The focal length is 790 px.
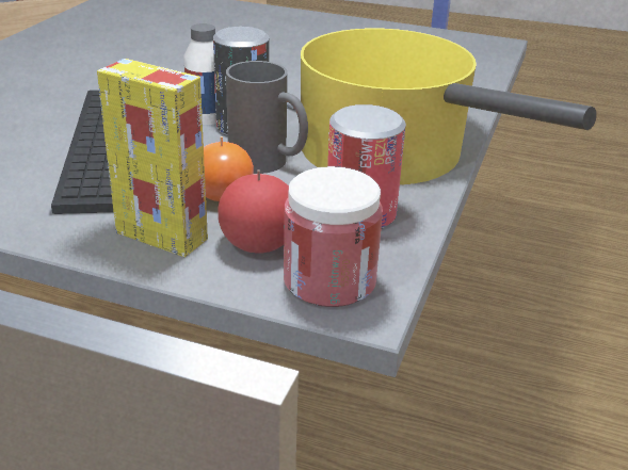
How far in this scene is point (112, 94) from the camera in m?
0.70

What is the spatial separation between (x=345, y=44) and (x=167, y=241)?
0.38 meters

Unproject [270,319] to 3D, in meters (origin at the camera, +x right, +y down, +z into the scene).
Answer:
(-0.038, 0.072, 0.683)

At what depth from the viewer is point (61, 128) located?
0.99 meters

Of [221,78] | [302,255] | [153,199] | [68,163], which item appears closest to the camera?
[302,255]

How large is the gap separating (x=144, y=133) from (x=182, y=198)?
0.07 meters

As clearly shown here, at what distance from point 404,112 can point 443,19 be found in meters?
1.37

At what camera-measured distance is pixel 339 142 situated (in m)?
0.76

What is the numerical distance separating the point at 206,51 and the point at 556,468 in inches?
36.57

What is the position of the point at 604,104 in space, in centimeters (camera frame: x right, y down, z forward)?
(100.1, -44.9, 274.9)

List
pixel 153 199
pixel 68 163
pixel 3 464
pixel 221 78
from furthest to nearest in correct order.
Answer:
pixel 221 78, pixel 68 163, pixel 153 199, pixel 3 464

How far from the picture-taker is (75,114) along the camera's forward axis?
3.356 ft

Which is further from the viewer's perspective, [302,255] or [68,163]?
[68,163]

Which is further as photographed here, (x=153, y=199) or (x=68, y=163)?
(x=68, y=163)

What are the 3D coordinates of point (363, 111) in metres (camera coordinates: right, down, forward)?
(0.049, -0.123, 0.788)

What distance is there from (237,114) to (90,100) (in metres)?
0.26

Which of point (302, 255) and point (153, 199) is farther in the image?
point (153, 199)

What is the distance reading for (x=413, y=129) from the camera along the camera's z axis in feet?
2.80

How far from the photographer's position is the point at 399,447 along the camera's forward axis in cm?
140.5

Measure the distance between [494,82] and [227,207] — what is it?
58.5 centimetres

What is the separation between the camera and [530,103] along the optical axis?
2.508ft

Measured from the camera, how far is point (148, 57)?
3.963 feet

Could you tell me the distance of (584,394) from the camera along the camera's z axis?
153.2 centimetres
